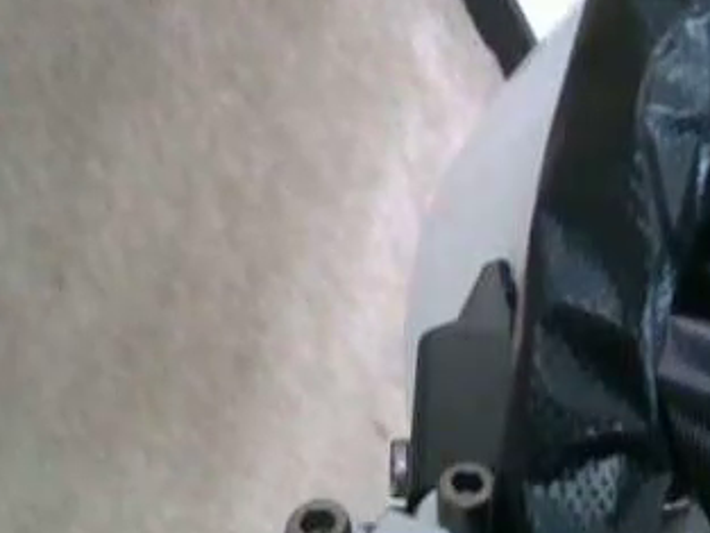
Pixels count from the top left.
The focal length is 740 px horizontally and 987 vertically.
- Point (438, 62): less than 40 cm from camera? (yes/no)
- no
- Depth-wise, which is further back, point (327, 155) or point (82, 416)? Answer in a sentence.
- Between point (327, 155) and point (82, 416), the object deeper in the scene is point (327, 155).
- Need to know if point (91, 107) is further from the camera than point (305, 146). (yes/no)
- no
